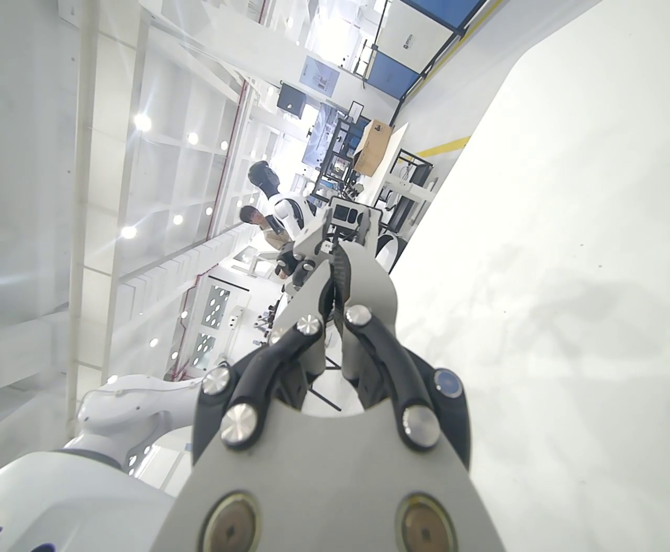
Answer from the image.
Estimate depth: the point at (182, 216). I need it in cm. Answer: 458.6 centimetres
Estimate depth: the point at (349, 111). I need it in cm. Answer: 434.7 centimetres
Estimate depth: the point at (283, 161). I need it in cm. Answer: 537.0 centimetres
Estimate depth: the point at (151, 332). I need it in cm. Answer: 462.8 centimetres
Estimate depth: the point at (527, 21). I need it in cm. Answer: 162.7 centimetres
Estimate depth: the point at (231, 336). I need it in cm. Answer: 534.6 centimetres
